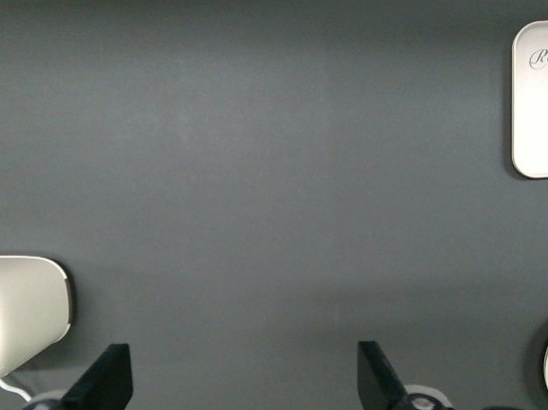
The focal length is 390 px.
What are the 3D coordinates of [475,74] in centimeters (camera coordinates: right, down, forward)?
(29.4, -19.0, 57.5)

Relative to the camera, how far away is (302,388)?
0.597 m

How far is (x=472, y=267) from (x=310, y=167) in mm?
289

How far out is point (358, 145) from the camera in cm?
58.0

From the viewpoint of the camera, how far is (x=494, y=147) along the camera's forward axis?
0.580 m

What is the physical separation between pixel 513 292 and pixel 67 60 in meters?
0.755

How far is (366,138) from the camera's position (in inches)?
22.81

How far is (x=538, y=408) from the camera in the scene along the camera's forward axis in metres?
0.601

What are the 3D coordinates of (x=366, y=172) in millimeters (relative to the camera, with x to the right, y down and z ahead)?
(138, -47, 582)

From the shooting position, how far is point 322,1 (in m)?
0.570

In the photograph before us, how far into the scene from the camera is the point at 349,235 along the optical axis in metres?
0.586

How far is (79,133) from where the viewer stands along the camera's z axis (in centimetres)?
57.8

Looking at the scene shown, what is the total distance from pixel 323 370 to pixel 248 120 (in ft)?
1.311

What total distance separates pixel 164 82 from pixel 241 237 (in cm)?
25.4

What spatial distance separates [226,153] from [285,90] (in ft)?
0.416

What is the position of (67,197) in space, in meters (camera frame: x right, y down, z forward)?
(-0.312, -0.010, 0.582)

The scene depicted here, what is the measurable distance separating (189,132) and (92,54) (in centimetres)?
18.1

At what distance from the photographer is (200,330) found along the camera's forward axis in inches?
23.33
